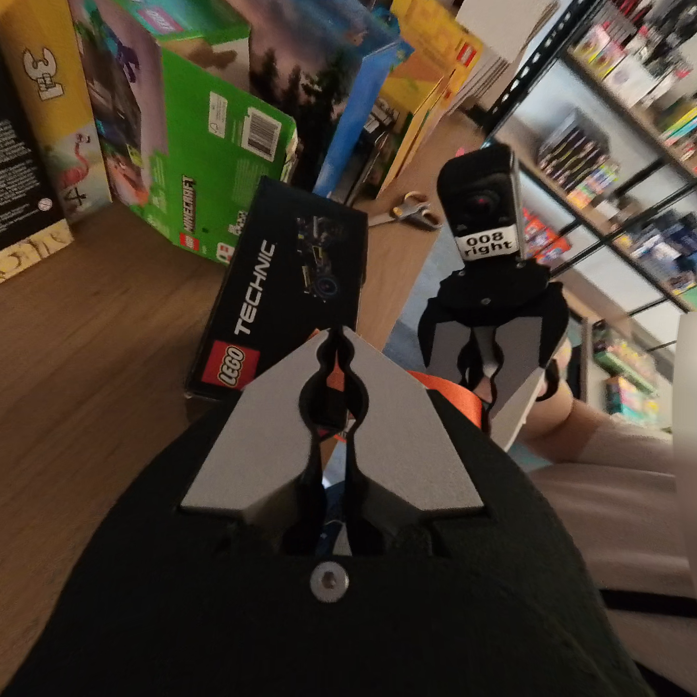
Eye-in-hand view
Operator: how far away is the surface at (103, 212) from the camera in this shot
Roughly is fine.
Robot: 34 centimeters
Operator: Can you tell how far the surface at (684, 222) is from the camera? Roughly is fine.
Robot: 263 centimeters
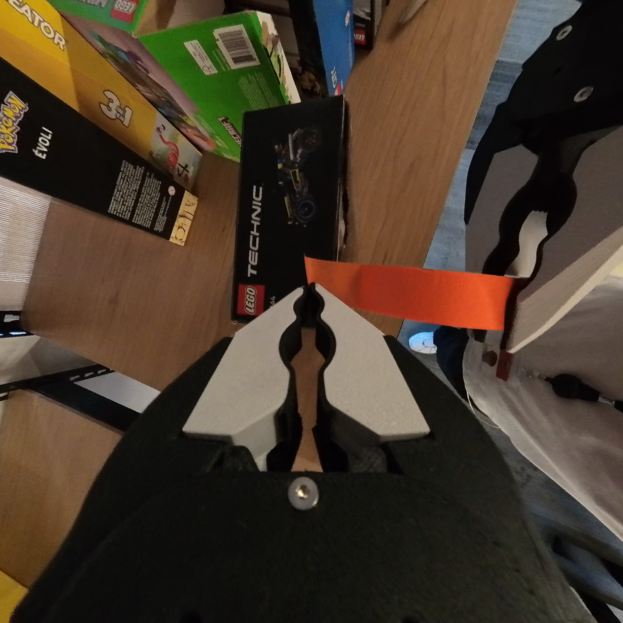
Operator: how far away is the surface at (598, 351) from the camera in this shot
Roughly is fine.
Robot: 26 centimeters
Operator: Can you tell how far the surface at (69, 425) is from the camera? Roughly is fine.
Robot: 44 centimeters
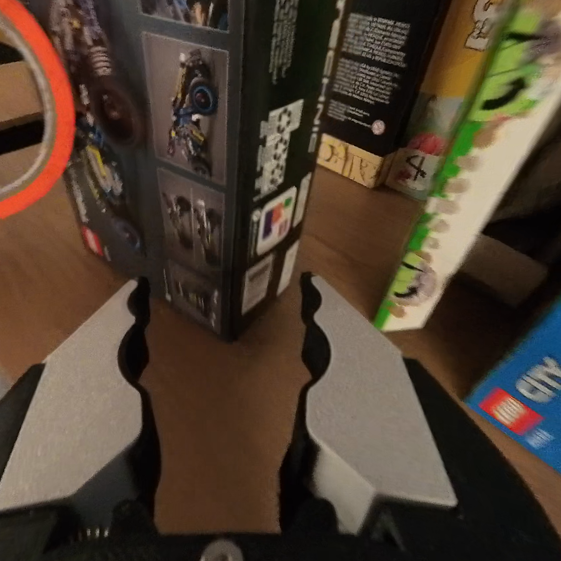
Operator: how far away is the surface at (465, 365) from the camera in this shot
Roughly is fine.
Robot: 23 centimeters
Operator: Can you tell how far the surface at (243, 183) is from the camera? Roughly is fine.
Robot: 15 centimeters
